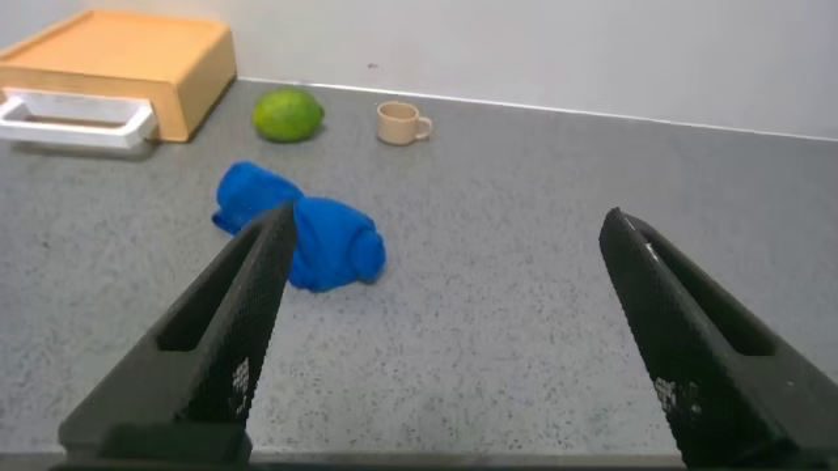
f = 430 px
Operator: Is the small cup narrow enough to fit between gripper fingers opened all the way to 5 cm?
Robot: No
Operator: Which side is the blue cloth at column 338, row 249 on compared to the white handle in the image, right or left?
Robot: right
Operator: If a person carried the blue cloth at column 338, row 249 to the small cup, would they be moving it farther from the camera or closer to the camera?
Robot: farther
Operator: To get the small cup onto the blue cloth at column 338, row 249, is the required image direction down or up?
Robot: down
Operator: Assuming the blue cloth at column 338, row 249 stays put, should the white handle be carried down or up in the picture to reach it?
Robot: down
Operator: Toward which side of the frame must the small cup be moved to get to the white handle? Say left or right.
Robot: left
